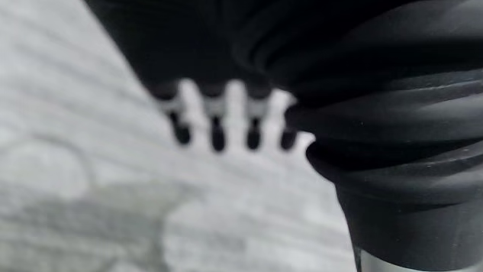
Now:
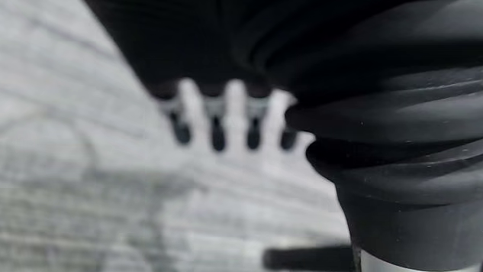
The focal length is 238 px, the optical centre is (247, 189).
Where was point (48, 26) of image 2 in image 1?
[133, 101]
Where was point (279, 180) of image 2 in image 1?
[321, 228]
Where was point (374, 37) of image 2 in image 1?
on the gripper
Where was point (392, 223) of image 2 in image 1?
on the gripper
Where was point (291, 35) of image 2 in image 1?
on the gripper
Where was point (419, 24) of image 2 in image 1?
on the gripper
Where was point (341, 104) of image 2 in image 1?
on the gripper
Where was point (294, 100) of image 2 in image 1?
on the gripper
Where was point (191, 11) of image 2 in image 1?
on the gripper
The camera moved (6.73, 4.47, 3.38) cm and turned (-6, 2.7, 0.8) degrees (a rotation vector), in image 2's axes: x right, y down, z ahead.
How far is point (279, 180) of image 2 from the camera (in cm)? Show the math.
Match in image 1: (321, 228)
Lens distortion: small
With the camera's turn undone = (321, 228) rotated by (6, -2.7, -0.8) degrees = (308, 201)
Shift in x = 308 − 279 = 29 px
Pixels from centre = 308 − 247 = 61 px
Depth = (focal length × move right − pixels from centre × move ahead) ÷ shift = (238 × 6.73 − 61 × 3.38) ÷ 29 = (1601.74 − 206.18) ÷ 29 = 1395.56 ÷ 29 = 48.1 cm
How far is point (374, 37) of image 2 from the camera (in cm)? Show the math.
Match in image 1: it moves with the camera, so can't triangulate
Depth ≈ 5.4 cm
